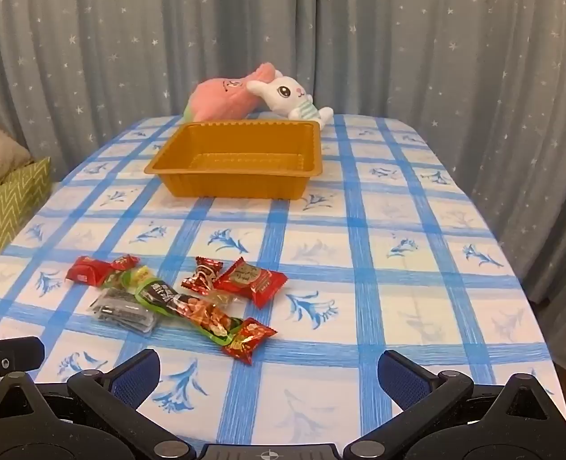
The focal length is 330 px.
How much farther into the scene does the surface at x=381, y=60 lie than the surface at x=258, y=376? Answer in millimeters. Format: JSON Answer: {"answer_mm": 589}
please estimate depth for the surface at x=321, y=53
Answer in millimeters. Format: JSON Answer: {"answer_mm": 851}
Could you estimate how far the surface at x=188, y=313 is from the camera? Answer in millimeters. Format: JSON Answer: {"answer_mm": 301}
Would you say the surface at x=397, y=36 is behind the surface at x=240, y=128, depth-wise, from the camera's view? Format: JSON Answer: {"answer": true}
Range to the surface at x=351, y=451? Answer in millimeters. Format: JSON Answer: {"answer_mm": 52}
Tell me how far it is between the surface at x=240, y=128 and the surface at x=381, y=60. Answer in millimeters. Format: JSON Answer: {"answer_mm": 535}
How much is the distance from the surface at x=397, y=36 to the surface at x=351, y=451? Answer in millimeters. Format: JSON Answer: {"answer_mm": 1019}
